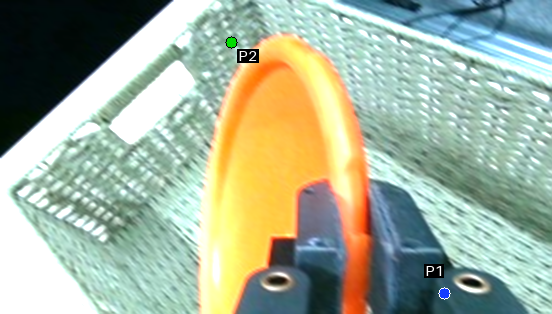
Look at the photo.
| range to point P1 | 6.3 centimetres |
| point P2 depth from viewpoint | 39.2 centimetres |
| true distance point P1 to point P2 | 35.7 centimetres |
